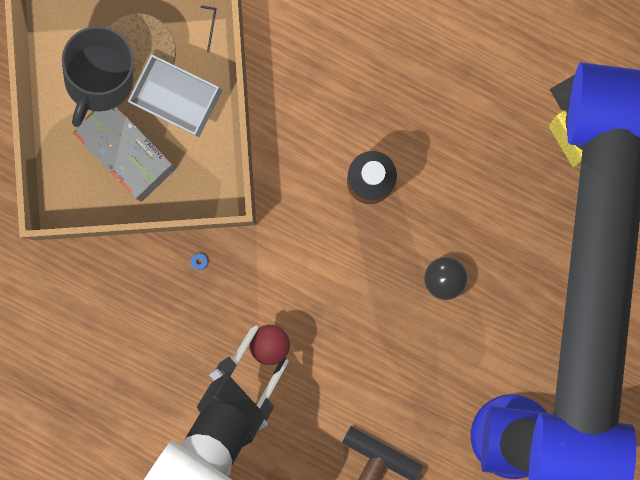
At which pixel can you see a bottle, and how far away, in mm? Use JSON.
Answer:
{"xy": [371, 177], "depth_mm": 2174}

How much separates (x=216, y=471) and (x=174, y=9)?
2.278ft

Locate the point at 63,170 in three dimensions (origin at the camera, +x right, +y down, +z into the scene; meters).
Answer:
(-0.347, -0.094, 2.326)

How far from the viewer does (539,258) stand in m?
2.32

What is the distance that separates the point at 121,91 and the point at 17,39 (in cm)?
16.6

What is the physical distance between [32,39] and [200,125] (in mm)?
285

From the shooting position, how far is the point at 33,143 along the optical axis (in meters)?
2.32

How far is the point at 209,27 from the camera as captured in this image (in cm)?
233.2

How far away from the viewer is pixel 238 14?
87.21 inches

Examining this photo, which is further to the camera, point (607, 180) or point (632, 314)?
point (632, 314)

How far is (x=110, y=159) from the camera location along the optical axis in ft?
7.39

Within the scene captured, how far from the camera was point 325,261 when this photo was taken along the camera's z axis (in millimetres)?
2325

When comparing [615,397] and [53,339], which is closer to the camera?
[615,397]

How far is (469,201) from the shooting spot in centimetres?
232.7

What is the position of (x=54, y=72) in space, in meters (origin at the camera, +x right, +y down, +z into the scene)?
(-0.360, -0.227, 2.331)

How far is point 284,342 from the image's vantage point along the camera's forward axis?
2.20 metres

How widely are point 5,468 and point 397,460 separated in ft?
1.73
